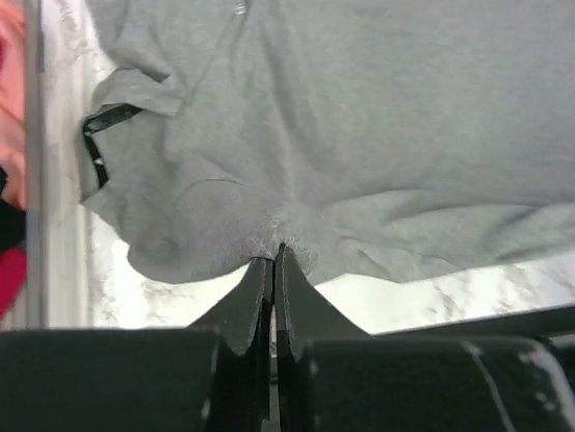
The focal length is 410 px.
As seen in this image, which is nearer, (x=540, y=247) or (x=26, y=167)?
(x=26, y=167)

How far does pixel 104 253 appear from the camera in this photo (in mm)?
407

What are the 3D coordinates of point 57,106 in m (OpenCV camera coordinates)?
(-0.237, -0.112, 0.409)

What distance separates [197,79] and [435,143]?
289 mm

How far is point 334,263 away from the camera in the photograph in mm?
451

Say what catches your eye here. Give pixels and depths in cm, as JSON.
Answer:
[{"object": "cloth", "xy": [357, 112], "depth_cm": 47.6}]

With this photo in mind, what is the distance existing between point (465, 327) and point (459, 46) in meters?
0.347

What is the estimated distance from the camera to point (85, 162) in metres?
0.411

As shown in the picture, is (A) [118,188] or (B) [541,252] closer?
(A) [118,188]

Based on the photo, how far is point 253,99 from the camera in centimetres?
45.2

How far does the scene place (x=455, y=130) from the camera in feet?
1.642

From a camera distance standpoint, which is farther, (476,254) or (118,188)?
(476,254)

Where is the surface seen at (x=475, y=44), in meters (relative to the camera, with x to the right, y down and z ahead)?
(0.241, -0.220, 0.518)

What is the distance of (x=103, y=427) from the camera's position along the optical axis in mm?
30

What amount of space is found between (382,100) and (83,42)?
1.108 feet

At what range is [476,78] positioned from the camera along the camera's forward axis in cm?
51.3

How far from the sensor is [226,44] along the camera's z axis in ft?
1.481

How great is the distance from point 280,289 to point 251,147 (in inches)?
14.01
